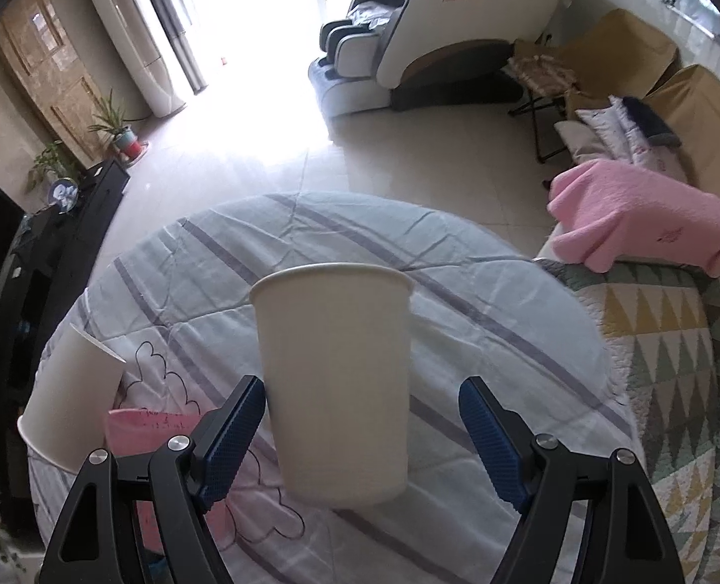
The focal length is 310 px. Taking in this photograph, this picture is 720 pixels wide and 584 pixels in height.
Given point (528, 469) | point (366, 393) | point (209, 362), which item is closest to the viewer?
point (528, 469)

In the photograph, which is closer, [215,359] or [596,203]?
[215,359]

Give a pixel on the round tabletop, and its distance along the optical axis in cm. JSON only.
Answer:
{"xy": [491, 309], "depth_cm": 16.1}

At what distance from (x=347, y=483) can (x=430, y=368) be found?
0.08 m

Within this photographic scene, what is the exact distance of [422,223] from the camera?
191 millimetres

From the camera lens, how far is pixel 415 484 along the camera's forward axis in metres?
0.13

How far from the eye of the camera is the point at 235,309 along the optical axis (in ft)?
0.58

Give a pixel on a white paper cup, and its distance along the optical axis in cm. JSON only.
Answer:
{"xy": [337, 384], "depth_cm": 10.0}

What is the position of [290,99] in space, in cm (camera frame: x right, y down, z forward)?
(-40.6, -112.5, 151.3)

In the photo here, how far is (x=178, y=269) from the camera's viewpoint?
0.20 m

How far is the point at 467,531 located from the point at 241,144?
1663mm

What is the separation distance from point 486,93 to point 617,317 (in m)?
1.40

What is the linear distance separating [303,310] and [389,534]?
0.401 feet

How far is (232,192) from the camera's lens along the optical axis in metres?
1.21

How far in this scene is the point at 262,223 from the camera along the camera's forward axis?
202 mm

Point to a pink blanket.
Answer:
(641, 215)

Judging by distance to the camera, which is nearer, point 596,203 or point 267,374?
point 267,374

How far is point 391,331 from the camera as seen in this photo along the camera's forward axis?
11.1 centimetres

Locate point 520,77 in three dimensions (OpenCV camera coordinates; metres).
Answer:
(0.701, -0.949, 0.970)

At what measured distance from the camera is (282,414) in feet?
0.35
